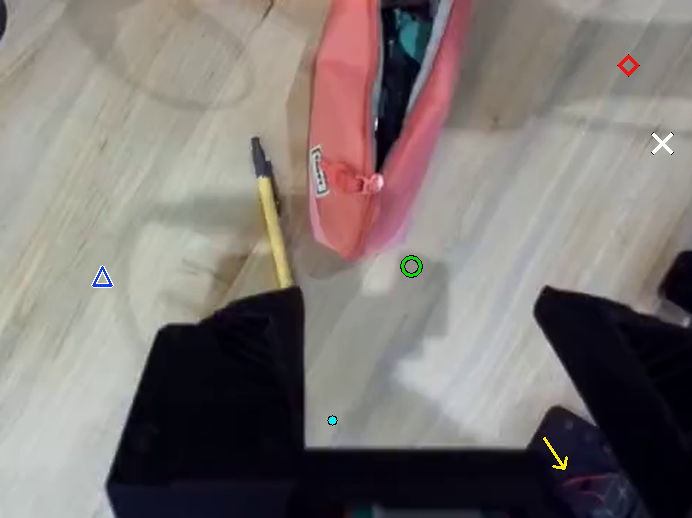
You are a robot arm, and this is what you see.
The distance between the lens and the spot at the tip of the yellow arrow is 18.1 inches.
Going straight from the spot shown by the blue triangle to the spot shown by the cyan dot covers 8.8 inches.
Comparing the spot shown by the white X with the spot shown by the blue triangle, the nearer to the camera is the spot shown by the blue triangle.
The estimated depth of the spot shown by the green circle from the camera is 17.6 inches.
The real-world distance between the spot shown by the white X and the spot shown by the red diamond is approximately 2.9 inches.
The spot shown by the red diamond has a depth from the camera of 18.7 inches.
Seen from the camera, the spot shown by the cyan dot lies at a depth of 17.3 inches.
